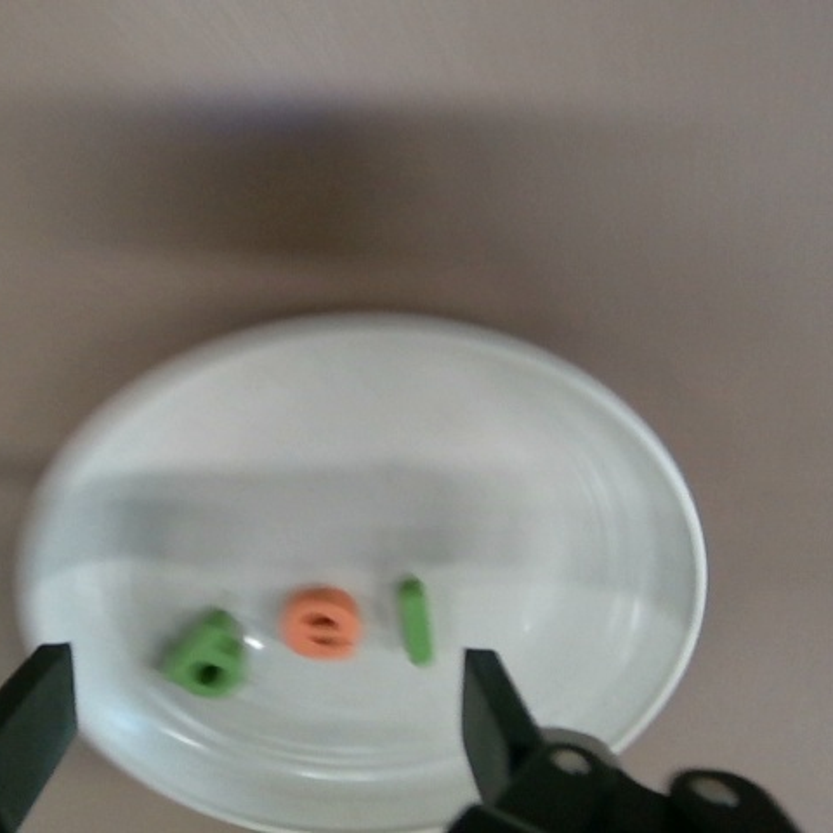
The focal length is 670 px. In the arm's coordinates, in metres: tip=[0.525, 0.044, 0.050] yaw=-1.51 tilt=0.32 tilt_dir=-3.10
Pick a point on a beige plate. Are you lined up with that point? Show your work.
Beige plate: at (368, 556)
Going straight down, the gripper lands at: (283, 542)
Offset right in the picture ~ 0.027 m
Offset up in the picture ~ -0.006 m
Picture right, in the arm's axes = (cos(yaw), sin(yaw)) = (cos(-1.51), sin(-1.51)) = (0.061, -0.998)
Picture up, in the arm's axes = (-sin(yaw), cos(yaw)) = (0.998, 0.061)
Move = offset right * picture right + offset up * picture up = 0.027 * (0.061, -0.998) + (-0.006) * (0.998, 0.061) = (-0.004, -0.027) m
Target = tip + move = (0.525, 0.044) + (-0.004, -0.027) = (0.521, 0.017) m
Length of the move = sqrt((-0.004)**2 + (-0.027)**2) = 0.027 m
Lined up (within 0.02 m)? 0.027 >= 0.02, so no
